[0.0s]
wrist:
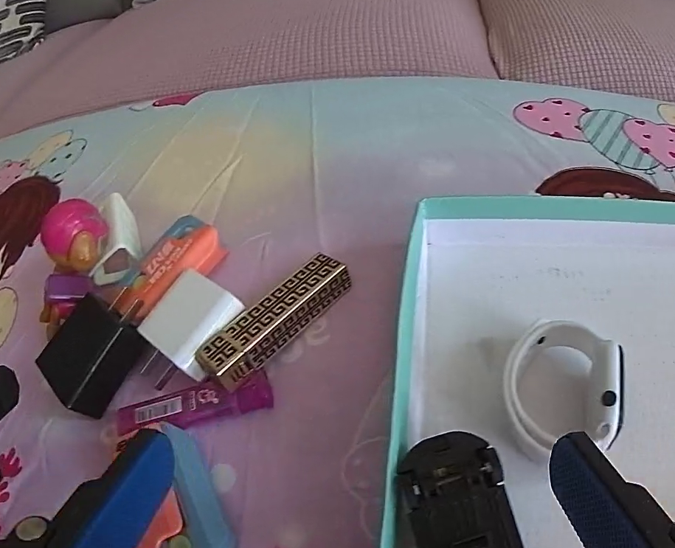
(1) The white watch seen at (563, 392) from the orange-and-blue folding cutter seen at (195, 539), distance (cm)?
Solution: 15.8
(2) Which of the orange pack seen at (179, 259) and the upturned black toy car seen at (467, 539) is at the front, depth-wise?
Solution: upturned black toy car
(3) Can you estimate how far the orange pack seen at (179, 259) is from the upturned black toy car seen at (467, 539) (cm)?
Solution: 18.9
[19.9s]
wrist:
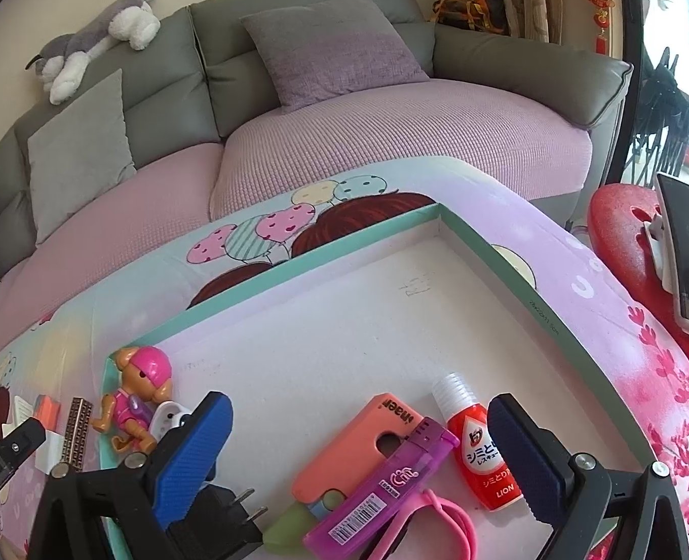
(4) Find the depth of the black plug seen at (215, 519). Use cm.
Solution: 10.7
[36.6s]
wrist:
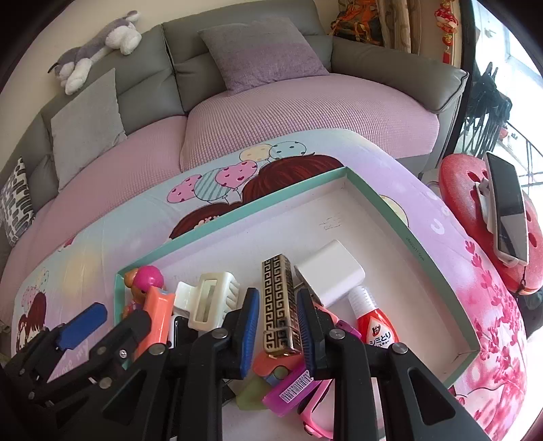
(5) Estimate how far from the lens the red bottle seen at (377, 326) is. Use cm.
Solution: 12.9
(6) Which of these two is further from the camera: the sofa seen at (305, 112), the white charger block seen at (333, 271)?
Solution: sofa
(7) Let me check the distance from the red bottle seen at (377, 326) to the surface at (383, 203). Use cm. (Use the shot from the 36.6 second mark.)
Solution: 11.2
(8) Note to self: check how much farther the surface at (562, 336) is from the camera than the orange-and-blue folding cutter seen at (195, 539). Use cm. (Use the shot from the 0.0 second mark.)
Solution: 2.5
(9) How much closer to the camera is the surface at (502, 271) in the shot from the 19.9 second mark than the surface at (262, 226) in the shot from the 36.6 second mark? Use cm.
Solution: 3.9
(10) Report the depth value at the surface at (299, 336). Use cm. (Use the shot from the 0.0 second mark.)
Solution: 21.2
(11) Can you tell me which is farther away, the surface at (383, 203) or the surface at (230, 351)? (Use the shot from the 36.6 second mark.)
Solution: surface at (383, 203)
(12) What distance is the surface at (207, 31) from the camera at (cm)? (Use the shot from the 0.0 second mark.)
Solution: 50.6
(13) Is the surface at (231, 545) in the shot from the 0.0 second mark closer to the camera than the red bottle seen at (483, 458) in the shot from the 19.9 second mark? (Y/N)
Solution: N
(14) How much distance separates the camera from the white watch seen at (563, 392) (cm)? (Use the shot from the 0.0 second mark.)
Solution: 16.7
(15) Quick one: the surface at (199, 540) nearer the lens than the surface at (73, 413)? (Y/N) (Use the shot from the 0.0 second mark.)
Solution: Y
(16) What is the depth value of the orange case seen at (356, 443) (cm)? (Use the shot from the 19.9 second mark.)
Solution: 12.9
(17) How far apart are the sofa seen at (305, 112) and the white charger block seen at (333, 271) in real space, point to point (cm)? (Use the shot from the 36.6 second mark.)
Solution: 39.7
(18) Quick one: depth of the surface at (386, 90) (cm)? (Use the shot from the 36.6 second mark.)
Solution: 47.7
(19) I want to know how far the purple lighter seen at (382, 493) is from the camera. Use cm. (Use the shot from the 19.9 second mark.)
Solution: 10.4
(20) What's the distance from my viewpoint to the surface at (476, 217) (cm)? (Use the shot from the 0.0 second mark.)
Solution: 20.8
